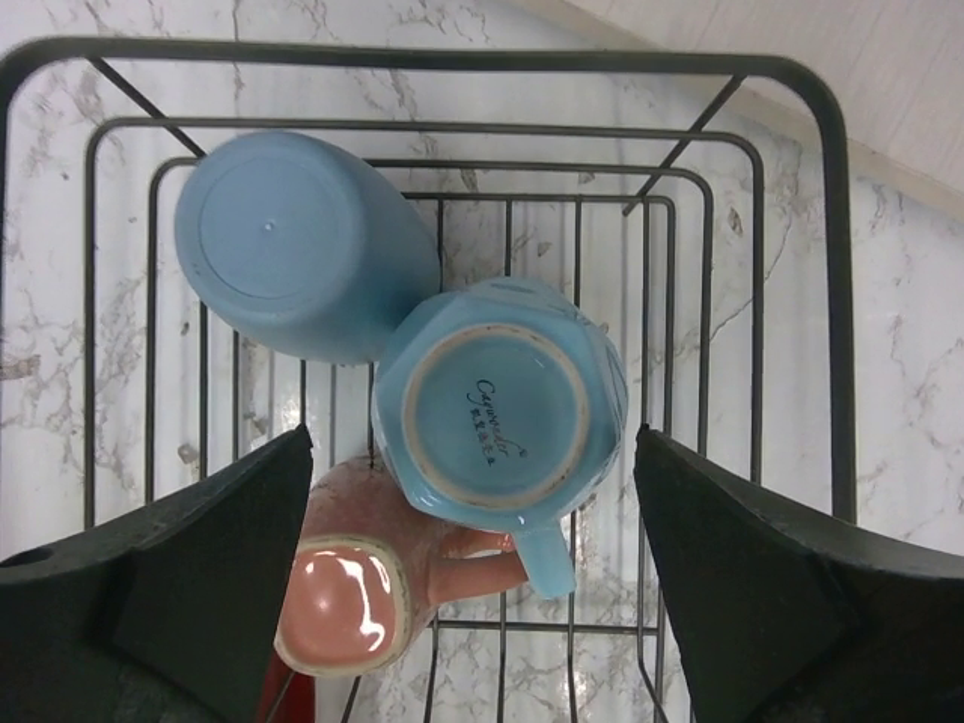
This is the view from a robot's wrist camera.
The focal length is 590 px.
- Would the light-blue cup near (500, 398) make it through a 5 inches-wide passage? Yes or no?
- Yes
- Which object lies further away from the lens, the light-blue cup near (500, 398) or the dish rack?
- The dish rack
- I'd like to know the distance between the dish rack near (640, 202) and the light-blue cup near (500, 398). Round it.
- 7 inches
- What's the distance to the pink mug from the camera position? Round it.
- 7 inches
